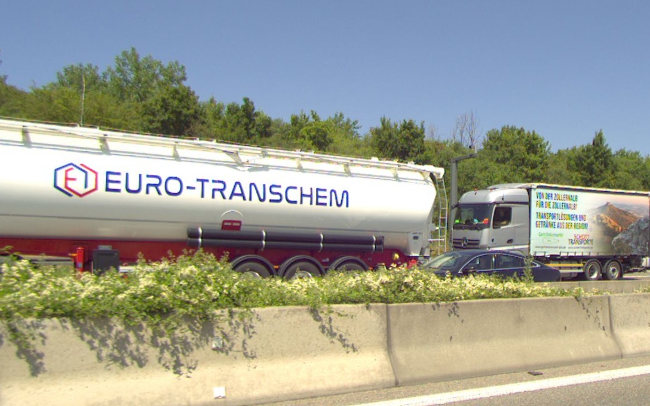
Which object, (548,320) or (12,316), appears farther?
(548,320)

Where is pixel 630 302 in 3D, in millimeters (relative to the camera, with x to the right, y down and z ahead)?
(4282, 1330, 7788)

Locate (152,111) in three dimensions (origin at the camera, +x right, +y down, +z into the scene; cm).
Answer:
(-1141, -585, 4134)

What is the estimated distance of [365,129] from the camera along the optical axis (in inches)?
2134

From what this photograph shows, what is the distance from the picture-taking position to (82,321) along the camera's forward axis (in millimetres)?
4994

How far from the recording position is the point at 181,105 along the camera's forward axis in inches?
1621

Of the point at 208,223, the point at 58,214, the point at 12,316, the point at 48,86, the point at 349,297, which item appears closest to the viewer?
the point at 12,316

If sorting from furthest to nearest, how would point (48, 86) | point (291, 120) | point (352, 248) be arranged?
point (291, 120) → point (48, 86) → point (352, 248)

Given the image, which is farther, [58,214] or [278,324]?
[58,214]

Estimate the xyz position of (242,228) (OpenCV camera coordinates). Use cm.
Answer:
(-194, 59, 1431)

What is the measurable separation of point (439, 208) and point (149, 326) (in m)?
12.3

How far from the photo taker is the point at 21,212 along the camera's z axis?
12.6m

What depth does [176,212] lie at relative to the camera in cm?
1372

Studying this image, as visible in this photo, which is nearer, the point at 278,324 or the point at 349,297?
the point at 278,324

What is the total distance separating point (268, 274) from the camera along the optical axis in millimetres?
6226

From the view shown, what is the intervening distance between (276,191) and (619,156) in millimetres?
65033

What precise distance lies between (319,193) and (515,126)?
43972 mm

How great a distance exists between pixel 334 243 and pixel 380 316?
351 inches

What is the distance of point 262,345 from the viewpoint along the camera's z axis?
5.61 m

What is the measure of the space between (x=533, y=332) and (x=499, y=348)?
0.61 metres

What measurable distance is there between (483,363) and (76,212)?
9.65m

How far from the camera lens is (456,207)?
16902 mm

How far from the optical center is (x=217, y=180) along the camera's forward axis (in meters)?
14.0
